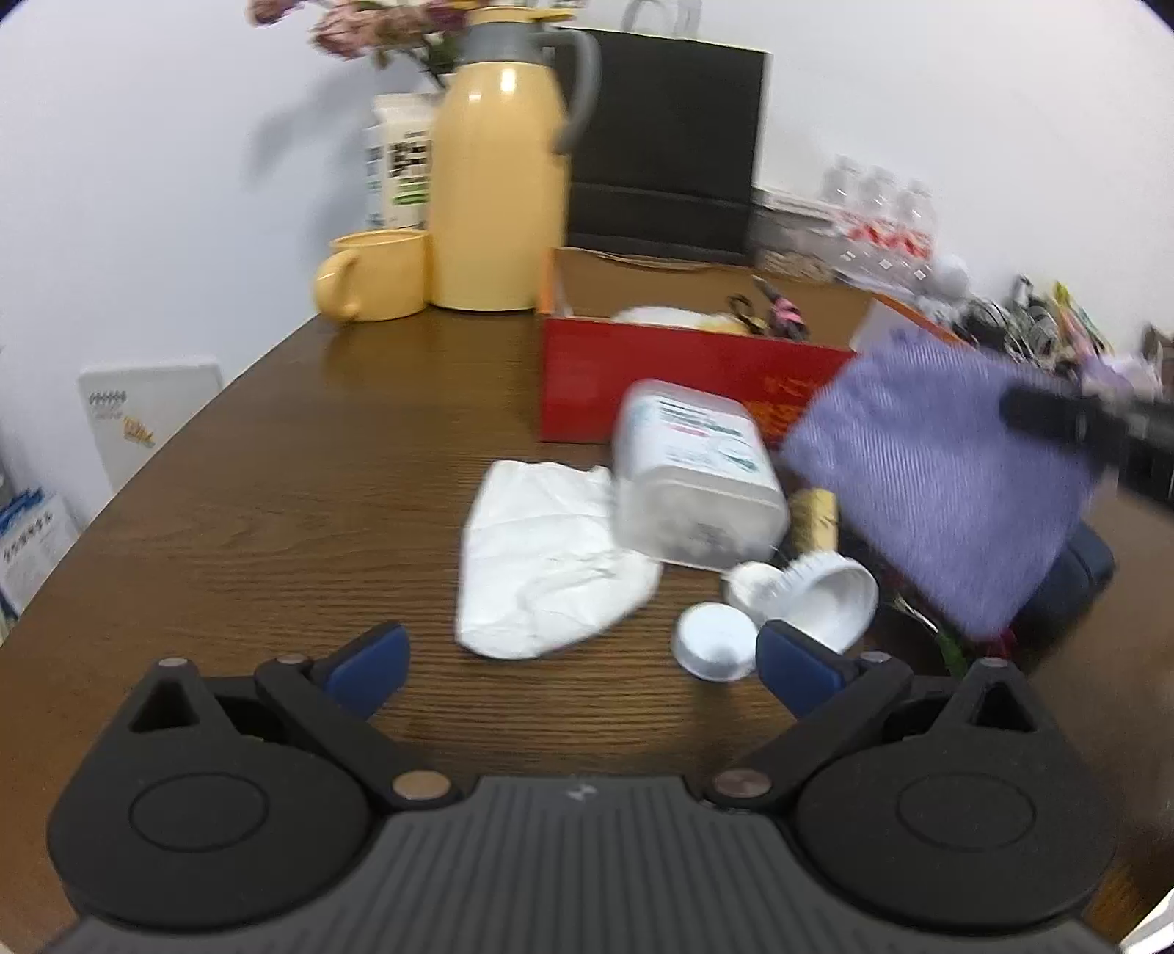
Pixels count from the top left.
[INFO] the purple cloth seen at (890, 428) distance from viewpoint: 19 cm.
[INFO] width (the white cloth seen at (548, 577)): 8 cm.
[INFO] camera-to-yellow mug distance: 45 cm.
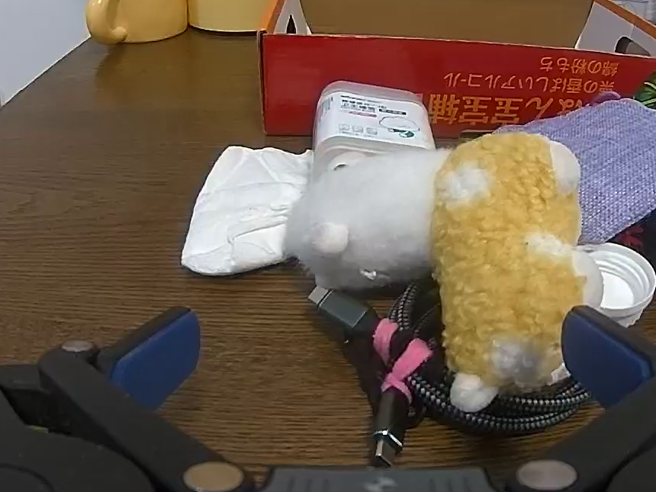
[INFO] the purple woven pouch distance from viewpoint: 25 cm.
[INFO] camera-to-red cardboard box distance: 36 cm.
